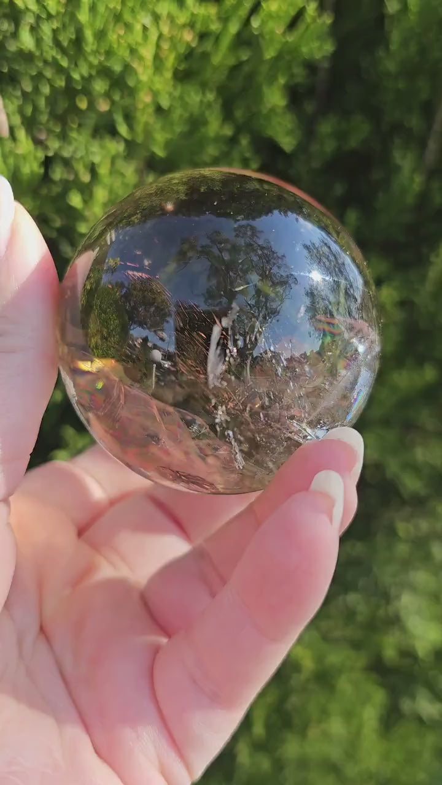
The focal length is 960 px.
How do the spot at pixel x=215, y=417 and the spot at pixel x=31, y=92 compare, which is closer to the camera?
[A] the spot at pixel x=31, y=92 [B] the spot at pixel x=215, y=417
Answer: [B] the spot at pixel x=215, y=417
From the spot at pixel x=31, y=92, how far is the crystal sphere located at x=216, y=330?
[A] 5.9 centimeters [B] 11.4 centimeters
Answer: [B] 11.4 centimeters
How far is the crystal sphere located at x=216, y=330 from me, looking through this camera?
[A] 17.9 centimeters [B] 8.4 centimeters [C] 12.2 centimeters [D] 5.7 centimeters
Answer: [A] 17.9 centimeters
